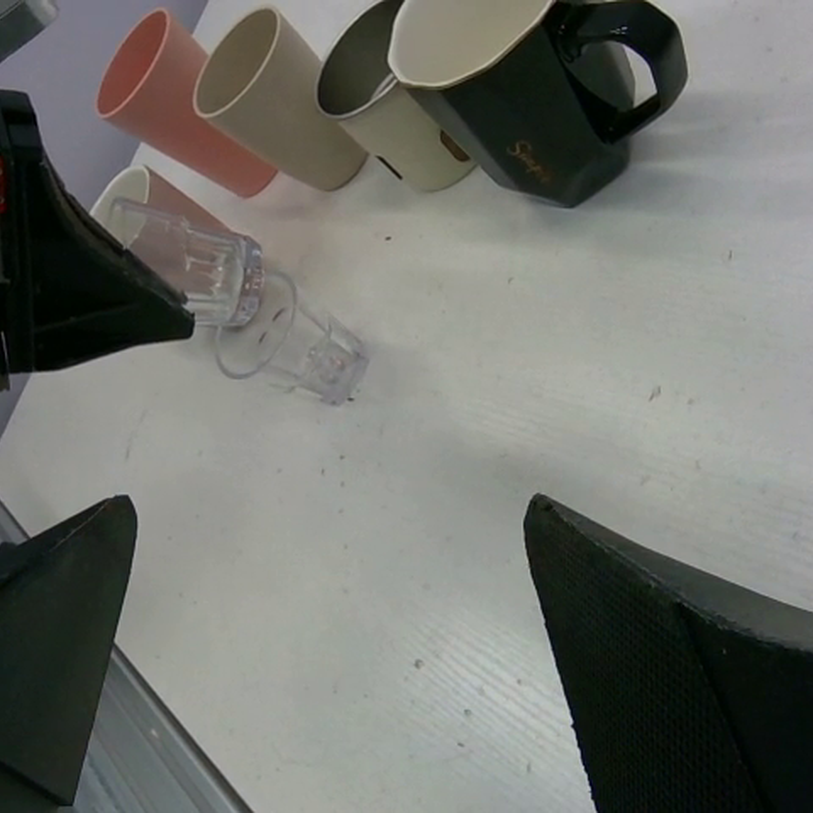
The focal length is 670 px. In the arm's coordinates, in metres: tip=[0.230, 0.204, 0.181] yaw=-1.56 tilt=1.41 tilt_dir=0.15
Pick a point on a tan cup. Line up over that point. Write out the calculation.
Tan cup: at (256, 83)
Going straight down, the gripper lands at: (607, 610)
Error right in the picture ~ -0.103 m
Error up in the picture ~ 0.293 m
Picture right, in the arm's axes = (cos(yaw), sin(yaw)) = (cos(-1.56), sin(-1.56)) = (0.011, -1.000)
Picture up, in the arm's axes = (-sin(yaw), cos(yaw)) = (1.000, 0.011)
Move = error right * picture right + error up * picture up = -0.103 * (0.011, -1.000) + 0.293 * (1.000, 0.011) = (0.292, 0.106) m
Goal = tip + move = (0.230, 0.204) + (0.292, 0.106) = (0.522, 0.310) m
Length of the move = sqrt(0.292**2 + 0.106**2) = 0.311 m
Lined up already (within 0.02 m)? 0.311 >= 0.02, so no
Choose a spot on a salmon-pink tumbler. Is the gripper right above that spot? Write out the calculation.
Salmon-pink tumbler: at (151, 77)
Going straight down, the gripper lands at: (607, 610)
Error right in the picture ~ -0.181 m
Error up in the picture ~ 0.345 m
Picture right, in the arm's axes = (cos(yaw), sin(yaw)) = (cos(-1.56), sin(-1.56)) = (0.011, -1.000)
Picture up, in the arm's axes = (-sin(yaw), cos(yaw)) = (1.000, 0.011)
Move = error right * picture right + error up * picture up = -0.181 * (0.011, -1.000) + 0.345 * (1.000, 0.011) = (0.343, 0.185) m
Goal = tip + move = (0.230, 0.204) + (0.343, 0.185) = (0.573, 0.389) m
Length of the move = sqrt(0.343**2 + 0.185**2) = 0.390 m
Lined up (within 0.02 m)? 0.390 >= 0.02, so no
